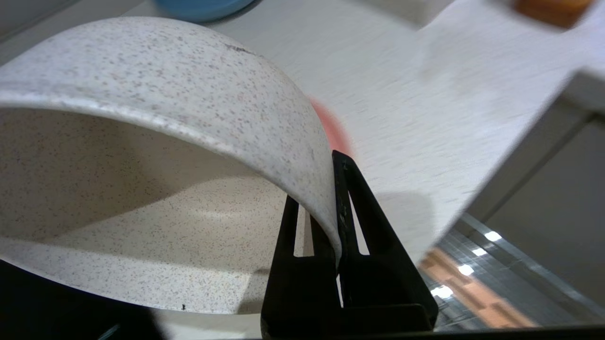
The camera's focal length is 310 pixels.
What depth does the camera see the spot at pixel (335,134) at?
I'd estimate 308 mm.
